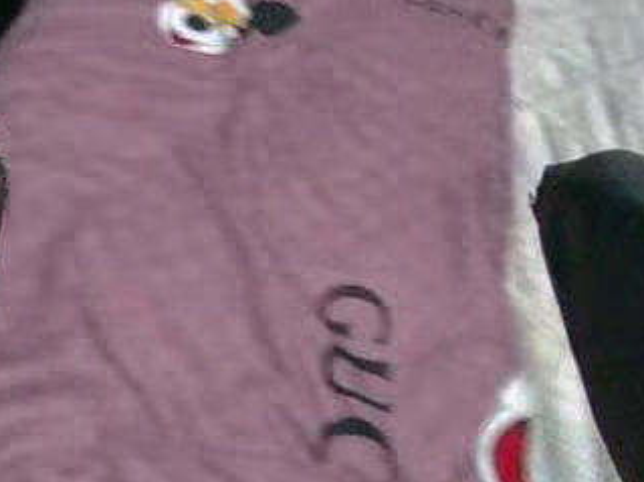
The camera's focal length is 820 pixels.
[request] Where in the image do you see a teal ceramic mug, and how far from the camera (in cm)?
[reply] I don't see a teal ceramic mug.
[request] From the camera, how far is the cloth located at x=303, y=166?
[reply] about 61.2 centimetres
